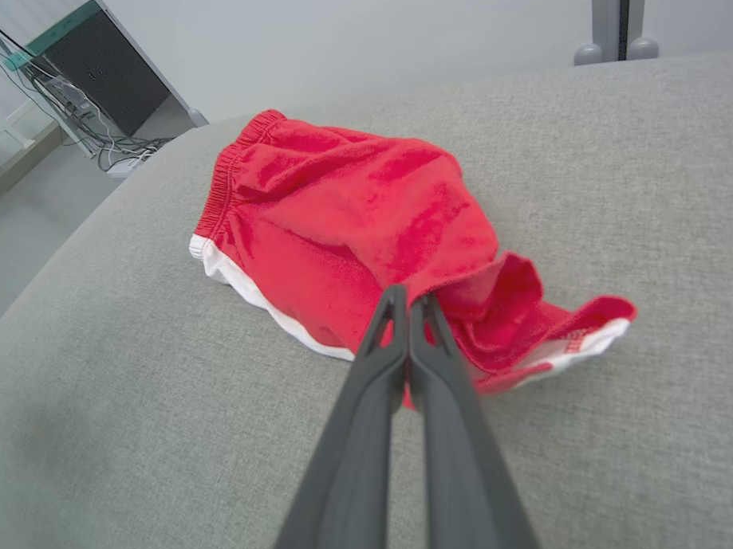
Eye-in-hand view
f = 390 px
**depth from camera for the garment located at (351, 206)
(in centimeters)**
22.3 cm

**Based on this photo, what's the distance between the point at (45, 486) and the garment located at (351, 206) in centimeters?**
28.8 cm

**How much is the distance from the point at (131, 225) to the point at (130, 286) in centimeters?**
11.8 cm

**What's the range from the camera to the point at (295, 217) in centimeters?**
25.3 cm

**I'd like to know the distance between the point at (254, 25) and the point at (295, 217). (in centimeters)**
70.8 cm

